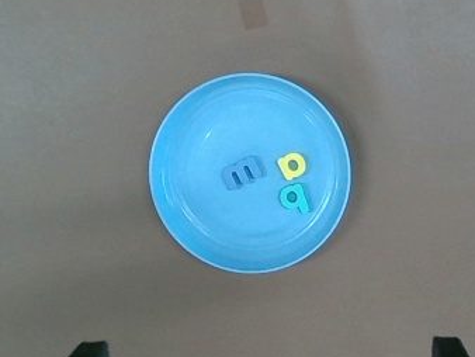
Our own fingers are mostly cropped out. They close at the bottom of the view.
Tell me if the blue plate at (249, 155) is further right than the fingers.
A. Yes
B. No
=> B
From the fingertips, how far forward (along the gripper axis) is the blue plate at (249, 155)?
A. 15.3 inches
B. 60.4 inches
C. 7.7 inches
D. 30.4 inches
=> A
